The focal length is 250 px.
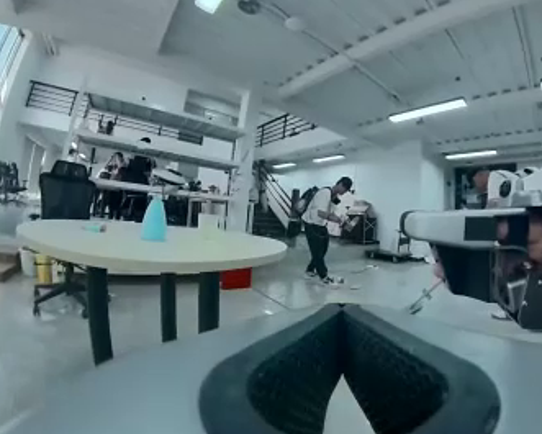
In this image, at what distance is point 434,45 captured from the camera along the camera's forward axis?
1.928 m

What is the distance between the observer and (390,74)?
272.7cm

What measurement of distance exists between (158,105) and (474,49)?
11.915 feet

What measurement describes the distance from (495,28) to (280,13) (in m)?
2.257

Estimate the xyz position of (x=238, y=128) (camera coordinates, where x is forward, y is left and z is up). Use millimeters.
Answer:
(3027, 437, 1094)

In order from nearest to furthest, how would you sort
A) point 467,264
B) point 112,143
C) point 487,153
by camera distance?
point 467,264 → point 112,143 → point 487,153

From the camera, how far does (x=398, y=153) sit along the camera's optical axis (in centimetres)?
478.6

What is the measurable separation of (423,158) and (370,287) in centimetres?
323.5

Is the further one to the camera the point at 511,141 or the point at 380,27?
the point at 511,141

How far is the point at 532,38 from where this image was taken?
1.212 m

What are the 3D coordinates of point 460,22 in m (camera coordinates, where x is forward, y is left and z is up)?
(1.364, -1.615, 1.759)

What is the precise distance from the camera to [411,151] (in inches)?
178.73

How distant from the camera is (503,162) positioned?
13.158 feet

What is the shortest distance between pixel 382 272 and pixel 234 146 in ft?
10.033

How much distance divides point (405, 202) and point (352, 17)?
395.6 cm

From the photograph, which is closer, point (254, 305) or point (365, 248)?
point (254, 305)

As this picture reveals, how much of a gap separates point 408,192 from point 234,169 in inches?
143.96

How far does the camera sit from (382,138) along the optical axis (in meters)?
4.847

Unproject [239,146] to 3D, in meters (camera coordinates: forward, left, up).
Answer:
(3.407, 0.452, 0.967)

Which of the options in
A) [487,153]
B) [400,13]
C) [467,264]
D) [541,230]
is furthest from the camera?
[487,153]

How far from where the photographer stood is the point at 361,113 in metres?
4.127

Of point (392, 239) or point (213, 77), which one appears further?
point (392, 239)

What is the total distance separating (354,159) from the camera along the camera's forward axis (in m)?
5.683
